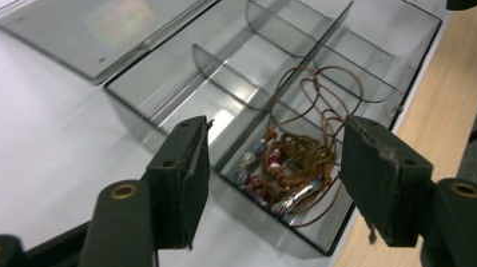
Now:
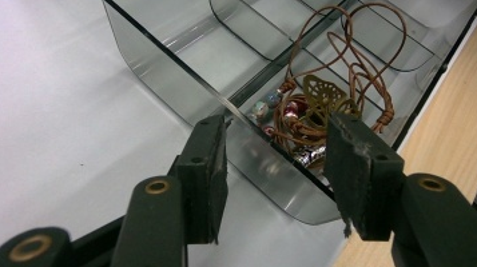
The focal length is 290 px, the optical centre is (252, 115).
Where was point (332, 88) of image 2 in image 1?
[306, 139]
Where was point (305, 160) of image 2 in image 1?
[289, 204]
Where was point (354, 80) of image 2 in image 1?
[326, 126]
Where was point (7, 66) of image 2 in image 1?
[25, 144]
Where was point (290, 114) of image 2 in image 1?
[273, 164]
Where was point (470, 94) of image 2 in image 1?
[439, 107]
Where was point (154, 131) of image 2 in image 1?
hidden
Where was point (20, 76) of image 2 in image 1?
[38, 153]
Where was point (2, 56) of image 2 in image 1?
[19, 136]
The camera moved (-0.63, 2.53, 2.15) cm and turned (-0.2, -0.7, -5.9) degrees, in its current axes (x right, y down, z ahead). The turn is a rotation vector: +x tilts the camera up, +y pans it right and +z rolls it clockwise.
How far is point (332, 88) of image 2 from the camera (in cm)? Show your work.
Same point in image 1: (306, 139)
Lens distortion: small
Without the rotation = (306, 139) rotated by (0.2, 0.7, 5.9) degrees = (307, 144)
Disparity in y = 144 − 88 = 56 px
Pixels from centre = 144 − 115 = 29 px
Depth = (focal length × move down − pixels from centre × move ahead) ÷ disparity = (290 × 2.53 − 29 × 2.15) ÷ 56 = (733.7 − 62.35) ÷ 56 = 671.35 ÷ 56 = 12.0 cm
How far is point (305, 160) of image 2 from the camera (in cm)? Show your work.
Same point in image 1: (289, 204)
Lens distortion: small
Without the rotation = (289, 204) rotated by (0.2, 0.7, 5.9) degrees = (283, 207)
Disparity in y = 207 − 160 = 47 px
Pixels from centre = 207 − 115 = 92 px
Depth = (focal length × move down − pixels from centre × move ahead) ÷ disparity = (290 × 2.53 − 92 × 2.15) ÷ 47 = (733.7 − 197.8) ÷ 47 = 535.9 ÷ 47 = 11.4 cm
